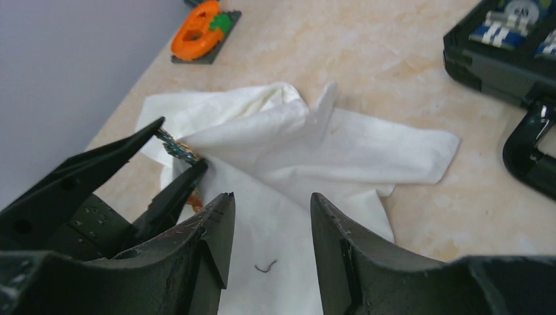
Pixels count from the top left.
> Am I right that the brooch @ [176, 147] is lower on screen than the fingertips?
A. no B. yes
A
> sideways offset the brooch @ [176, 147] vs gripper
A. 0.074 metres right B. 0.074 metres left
B
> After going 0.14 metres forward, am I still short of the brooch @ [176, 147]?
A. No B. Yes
A
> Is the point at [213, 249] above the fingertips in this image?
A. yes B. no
B
